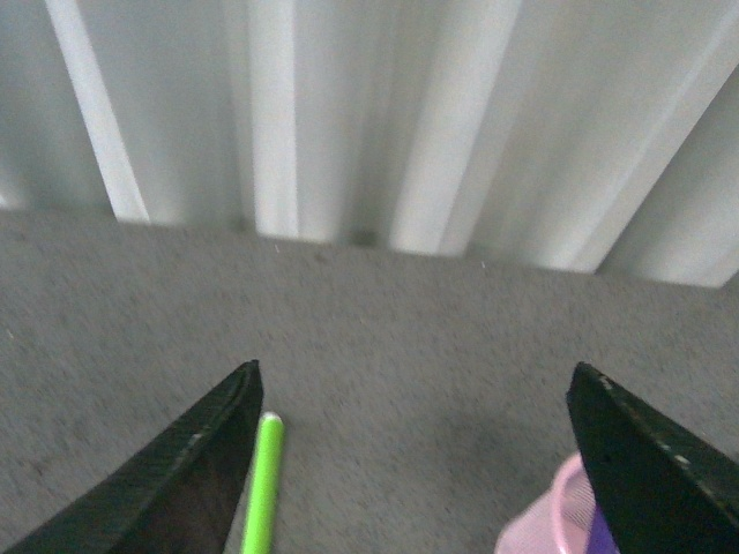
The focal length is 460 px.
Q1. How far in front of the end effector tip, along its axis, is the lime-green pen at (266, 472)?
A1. Roughly 12.4 cm.

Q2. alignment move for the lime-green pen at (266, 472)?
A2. Left by 7.7 cm and down by 19.1 cm.

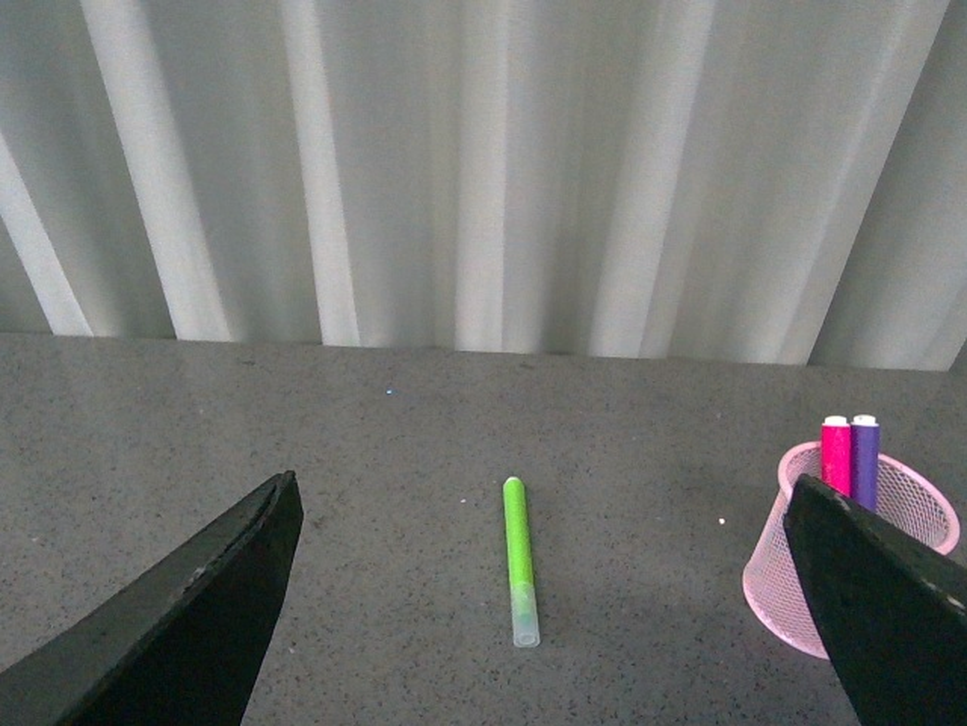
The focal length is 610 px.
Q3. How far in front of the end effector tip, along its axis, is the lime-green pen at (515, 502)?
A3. Roughly 26.2 cm.

